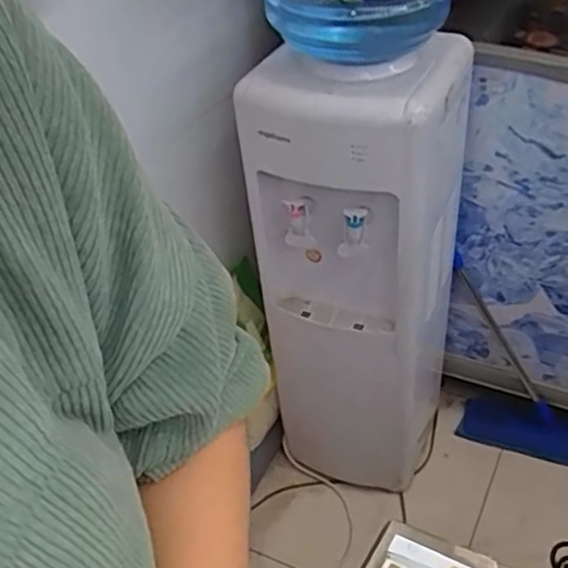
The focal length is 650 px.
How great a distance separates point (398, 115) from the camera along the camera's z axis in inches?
36.71

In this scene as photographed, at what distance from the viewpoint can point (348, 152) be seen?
95.1 cm

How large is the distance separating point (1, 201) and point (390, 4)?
815mm

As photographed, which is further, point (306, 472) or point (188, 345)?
point (306, 472)

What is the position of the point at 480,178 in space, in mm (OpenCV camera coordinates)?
(386, -209, 1267)

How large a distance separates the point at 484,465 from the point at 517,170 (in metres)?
0.71

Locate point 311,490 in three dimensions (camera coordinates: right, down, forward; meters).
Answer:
(0.064, 0.484, 1.492)

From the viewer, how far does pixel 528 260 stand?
129.1 cm

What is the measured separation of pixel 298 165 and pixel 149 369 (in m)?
0.76

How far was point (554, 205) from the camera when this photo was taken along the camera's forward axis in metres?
1.20

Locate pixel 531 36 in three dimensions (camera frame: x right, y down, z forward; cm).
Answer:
(71.5, -71.5, 187.5)

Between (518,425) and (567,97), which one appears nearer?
(567,97)

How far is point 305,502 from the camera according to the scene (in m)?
1.47

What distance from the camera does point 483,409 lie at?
1.55 metres

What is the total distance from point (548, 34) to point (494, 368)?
962mm

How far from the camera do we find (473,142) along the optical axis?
4.056 ft

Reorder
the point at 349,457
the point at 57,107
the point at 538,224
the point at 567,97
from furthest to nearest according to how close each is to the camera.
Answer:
the point at 349,457 → the point at 538,224 → the point at 567,97 → the point at 57,107

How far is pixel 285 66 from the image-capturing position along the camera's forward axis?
1.12 meters

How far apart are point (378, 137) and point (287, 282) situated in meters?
0.40

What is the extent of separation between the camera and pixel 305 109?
978 mm

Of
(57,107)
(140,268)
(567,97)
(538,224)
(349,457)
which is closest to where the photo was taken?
(57,107)

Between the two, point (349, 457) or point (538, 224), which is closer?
point (538, 224)

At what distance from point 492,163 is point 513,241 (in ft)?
0.54
